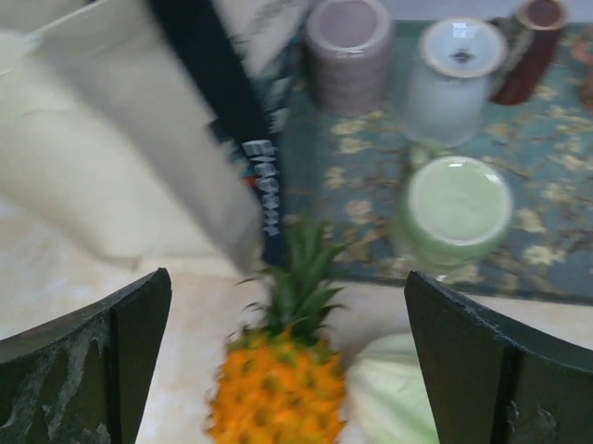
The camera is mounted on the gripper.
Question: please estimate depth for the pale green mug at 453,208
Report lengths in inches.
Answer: Estimated at 11.7 inches.

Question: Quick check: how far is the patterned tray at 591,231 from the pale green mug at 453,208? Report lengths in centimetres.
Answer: That's roughly 17.2 centimetres.

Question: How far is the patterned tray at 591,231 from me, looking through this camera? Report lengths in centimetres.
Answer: It's about 36.5 centimetres away.

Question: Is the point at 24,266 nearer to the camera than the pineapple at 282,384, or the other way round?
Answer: The pineapple at 282,384, I think.

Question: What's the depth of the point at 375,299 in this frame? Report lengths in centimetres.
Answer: Around 36.9 centimetres.

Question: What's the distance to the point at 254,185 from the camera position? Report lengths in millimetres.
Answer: Its depth is about 333 millimetres.

